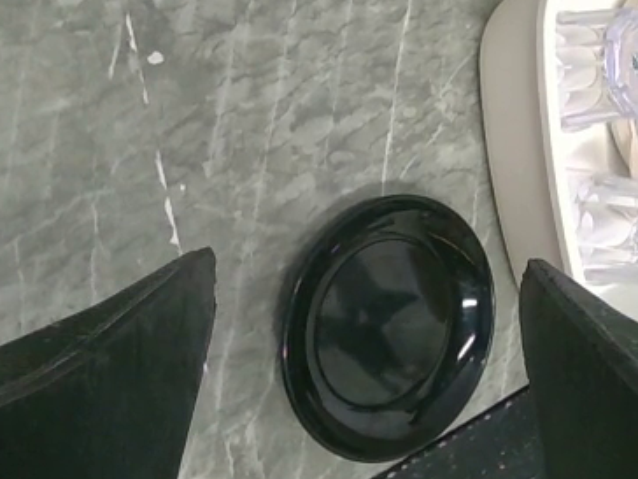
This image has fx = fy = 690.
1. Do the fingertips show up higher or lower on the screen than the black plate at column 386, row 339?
higher
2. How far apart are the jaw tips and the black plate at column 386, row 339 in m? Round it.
roughly 0.26 m
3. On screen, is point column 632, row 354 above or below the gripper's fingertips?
below
